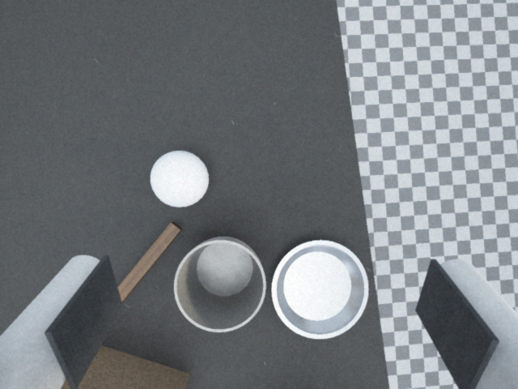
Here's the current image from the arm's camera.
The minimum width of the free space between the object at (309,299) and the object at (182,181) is 0.08m.
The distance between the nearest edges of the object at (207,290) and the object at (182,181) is 0.03m.
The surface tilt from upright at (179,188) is 66 degrees.
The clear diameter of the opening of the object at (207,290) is 0.06m.
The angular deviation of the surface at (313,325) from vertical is 43 degrees.
